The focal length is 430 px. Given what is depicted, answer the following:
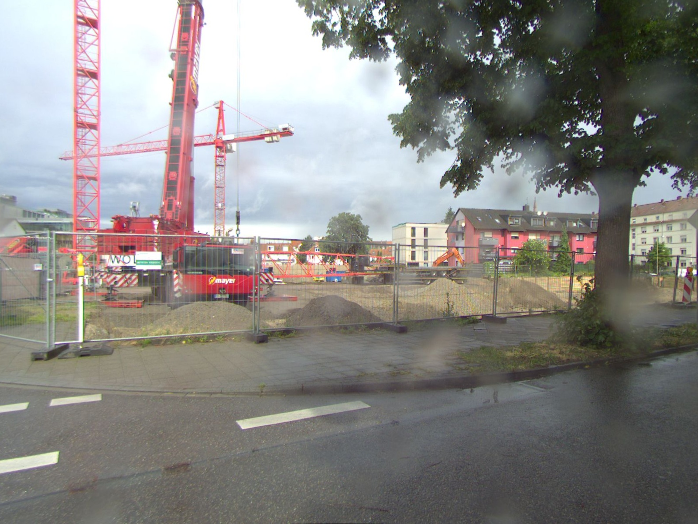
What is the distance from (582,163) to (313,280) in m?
36.1

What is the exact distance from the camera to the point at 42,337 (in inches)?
274

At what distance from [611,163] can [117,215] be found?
20.1m

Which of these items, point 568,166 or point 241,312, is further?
point 241,312

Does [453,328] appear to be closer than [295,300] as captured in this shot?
Yes

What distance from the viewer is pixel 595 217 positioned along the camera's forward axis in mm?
8800

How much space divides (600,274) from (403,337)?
4.08 metres

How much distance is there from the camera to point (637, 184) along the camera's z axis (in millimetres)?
9572

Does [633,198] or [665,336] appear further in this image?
[665,336]

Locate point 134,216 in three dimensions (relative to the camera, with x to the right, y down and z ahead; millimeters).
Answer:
(-10525, -2113, 20898)

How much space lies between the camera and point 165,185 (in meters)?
23.9

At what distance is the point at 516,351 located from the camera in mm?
7671

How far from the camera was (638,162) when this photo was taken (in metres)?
8.78

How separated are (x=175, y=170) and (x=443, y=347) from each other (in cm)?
2074

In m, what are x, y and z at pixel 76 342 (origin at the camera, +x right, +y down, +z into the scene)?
(-4.44, 1.26, 6.92)

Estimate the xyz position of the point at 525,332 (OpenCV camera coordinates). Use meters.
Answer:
(4.12, 1.59, 10.07)

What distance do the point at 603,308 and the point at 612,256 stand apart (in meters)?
1.00

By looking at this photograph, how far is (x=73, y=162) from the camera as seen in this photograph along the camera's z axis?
3726cm

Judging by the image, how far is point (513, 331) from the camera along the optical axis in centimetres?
1020

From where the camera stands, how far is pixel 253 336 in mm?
8308

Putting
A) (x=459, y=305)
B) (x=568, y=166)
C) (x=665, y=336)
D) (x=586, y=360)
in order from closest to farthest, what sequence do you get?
(x=586, y=360), (x=568, y=166), (x=665, y=336), (x=459, y=305)

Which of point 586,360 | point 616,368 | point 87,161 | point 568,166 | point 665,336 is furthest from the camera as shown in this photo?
point 87,161

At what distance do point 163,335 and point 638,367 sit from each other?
29.7 ft
